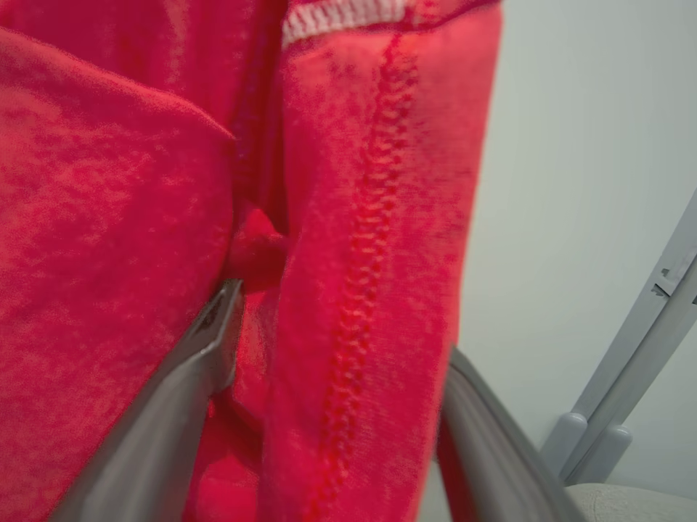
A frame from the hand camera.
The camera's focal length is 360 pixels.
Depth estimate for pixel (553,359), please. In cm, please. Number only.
60.2
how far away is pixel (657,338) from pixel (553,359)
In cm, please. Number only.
13.8
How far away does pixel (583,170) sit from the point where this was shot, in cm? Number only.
51.2
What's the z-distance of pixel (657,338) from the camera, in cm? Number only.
56.0
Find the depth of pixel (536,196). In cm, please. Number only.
53.4
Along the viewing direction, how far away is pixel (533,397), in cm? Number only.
62.9
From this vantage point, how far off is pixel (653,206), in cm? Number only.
50.7
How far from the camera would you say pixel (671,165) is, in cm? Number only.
48.8
